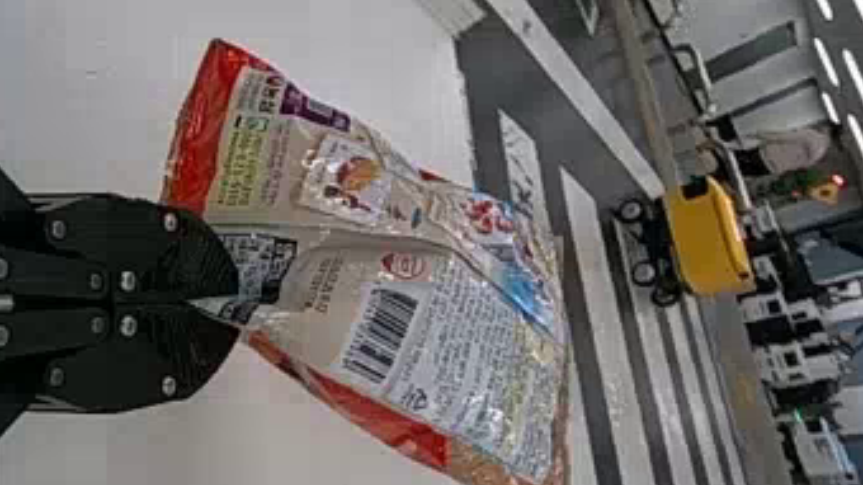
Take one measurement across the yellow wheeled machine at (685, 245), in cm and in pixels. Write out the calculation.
Actual size ≈ 75.2 cm
Endpoints: (673, 191), (696, 293)
Size in the image = √((696 − 673)² + (293 − 191)²) = 105 px
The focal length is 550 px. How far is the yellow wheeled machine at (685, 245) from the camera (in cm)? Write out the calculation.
Depth = focal length × actual size / size in the image = 550 × 75.2 / 105 = 393.9 cm
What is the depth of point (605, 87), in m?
5.234
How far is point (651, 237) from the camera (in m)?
4.086
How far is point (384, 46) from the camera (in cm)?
54.1
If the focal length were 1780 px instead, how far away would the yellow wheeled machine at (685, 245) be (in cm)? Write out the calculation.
Depth = focal length × actual size / size in the image = 1780 × 75.2 / 105 = 1274.8 cm
